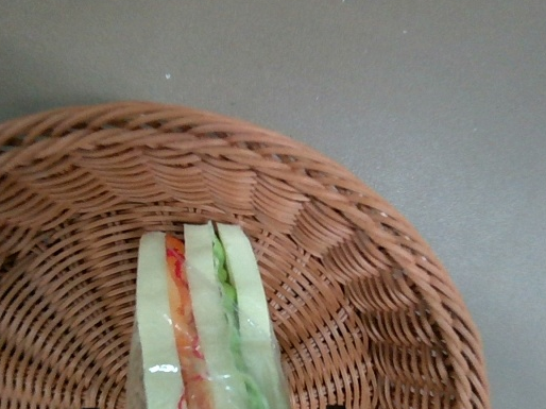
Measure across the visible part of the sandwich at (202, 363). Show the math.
Actual size: about 4.9 cm
Endpoints: (141, 364), (280, 362)
Size in pixels = sqrt((280 - 141)^2 + (364 - 362)^2) = 139 px
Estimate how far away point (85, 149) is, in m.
0.155
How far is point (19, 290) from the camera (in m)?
0.198
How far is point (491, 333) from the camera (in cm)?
22.9
